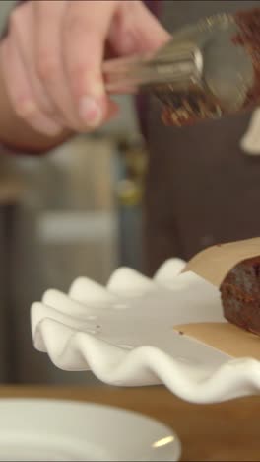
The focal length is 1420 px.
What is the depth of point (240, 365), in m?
0.71
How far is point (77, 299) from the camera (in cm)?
93.7
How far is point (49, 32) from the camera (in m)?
1.08
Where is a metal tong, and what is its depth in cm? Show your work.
Position in the image: (190, 67)
Edges: (105, 77), (251, 61)
Apparent size = sqrt((251 - 105)**2 + (77 - 61)**2) = 147 px
Real size ~ 9.0 cm
Distance from the camera = focal length * real size / apparent size = 1420 * 9.0 / 147 = 86.9 cm
